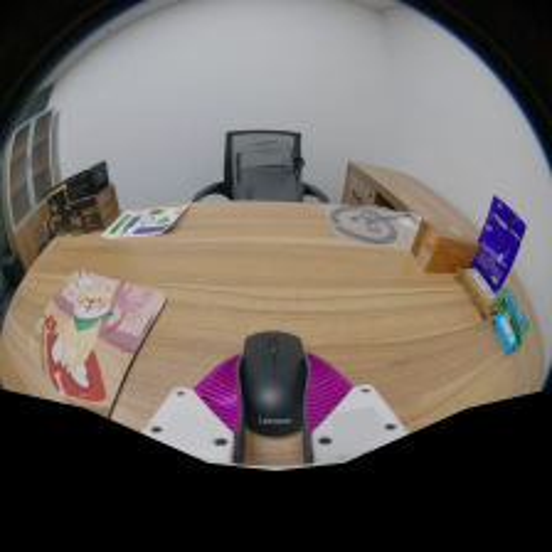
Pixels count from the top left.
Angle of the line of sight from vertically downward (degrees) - 48 degrees
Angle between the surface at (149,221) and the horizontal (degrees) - 1 degree
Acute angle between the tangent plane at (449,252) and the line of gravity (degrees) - 5 degrees
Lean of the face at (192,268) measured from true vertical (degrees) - 90 degrees
